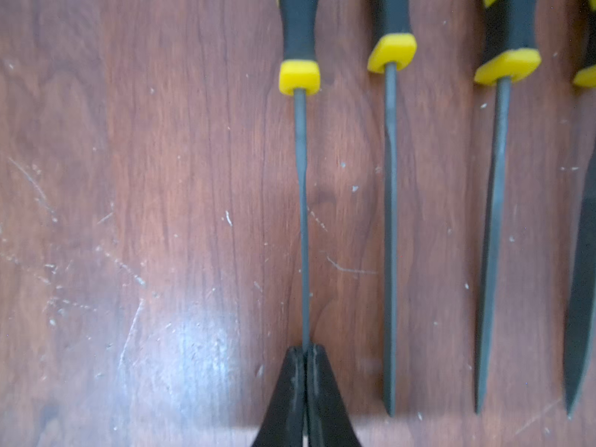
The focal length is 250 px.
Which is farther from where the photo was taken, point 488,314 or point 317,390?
point 488,314

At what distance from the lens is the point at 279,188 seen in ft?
0.308

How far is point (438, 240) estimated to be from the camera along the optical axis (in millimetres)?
94

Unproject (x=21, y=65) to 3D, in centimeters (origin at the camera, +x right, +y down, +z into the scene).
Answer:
(-10.0, -5.4, 9.3)

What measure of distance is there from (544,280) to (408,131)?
7.6 cm

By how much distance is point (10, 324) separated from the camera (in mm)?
99

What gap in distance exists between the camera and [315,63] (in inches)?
3.10

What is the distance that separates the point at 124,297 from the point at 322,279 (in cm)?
7.5

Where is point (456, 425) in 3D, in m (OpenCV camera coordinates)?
(0.063, 0.075, 0.098)

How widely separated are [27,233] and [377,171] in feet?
0.435

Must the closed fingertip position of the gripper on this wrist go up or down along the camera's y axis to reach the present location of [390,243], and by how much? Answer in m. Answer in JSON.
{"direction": "up", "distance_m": 0.043}

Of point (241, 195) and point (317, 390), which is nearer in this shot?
point (317, 390)

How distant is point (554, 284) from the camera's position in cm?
9.4

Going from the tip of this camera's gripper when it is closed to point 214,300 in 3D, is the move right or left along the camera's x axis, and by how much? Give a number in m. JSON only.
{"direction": "left", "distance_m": 0.036}

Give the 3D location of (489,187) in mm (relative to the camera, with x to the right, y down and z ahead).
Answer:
(70, -12, 88)

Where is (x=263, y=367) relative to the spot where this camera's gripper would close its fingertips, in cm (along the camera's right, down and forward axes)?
(-1.7, 0.2, 0.2)

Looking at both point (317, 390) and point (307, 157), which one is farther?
point (307, 157)

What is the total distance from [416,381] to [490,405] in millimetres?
31

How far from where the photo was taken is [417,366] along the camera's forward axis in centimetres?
9.7

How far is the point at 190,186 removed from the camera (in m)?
0.095

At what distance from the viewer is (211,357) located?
9.8cm

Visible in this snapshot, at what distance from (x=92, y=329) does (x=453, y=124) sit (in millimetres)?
154

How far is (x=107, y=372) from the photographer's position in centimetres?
10.0

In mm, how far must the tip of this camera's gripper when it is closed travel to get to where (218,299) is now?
41

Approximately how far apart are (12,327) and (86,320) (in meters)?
0.028
